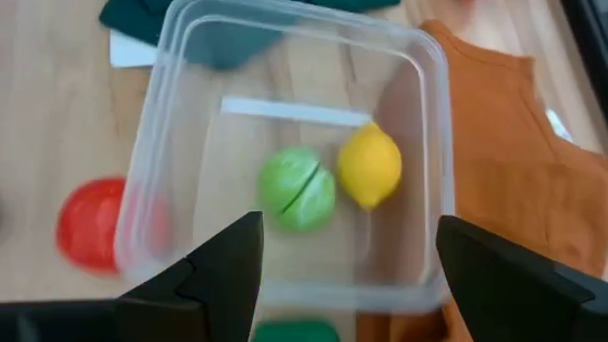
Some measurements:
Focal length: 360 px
The orange cloth at (506, 221) stays put; if you carried the yellow lemon there, would you move it right or left across the image?
Right.
vertically in the picture, does the orange cloth at (506, 221) go down or up to reach the yellow lemon?
Up.
